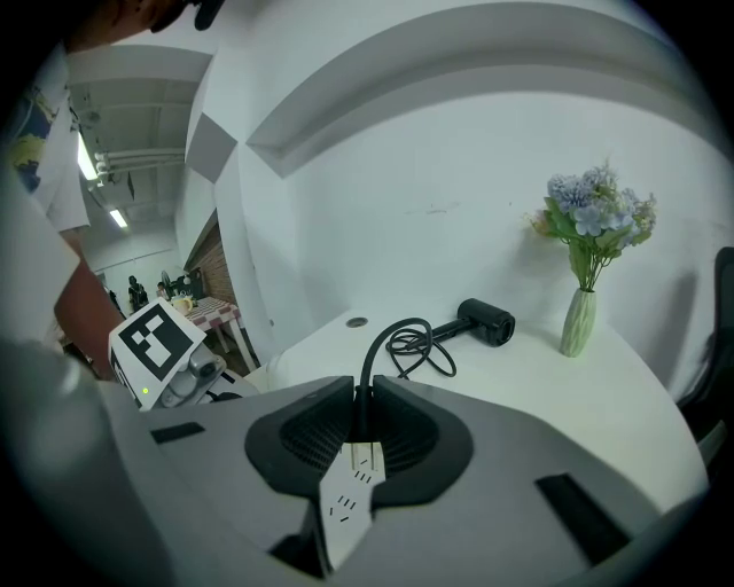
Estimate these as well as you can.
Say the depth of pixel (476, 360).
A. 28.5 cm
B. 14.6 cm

A

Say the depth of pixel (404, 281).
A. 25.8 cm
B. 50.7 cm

B

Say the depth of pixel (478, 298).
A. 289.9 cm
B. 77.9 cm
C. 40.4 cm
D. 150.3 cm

C

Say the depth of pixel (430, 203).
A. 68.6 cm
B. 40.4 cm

B

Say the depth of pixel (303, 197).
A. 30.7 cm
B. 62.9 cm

B

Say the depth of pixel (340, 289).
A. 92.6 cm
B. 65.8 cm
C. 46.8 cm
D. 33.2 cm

B

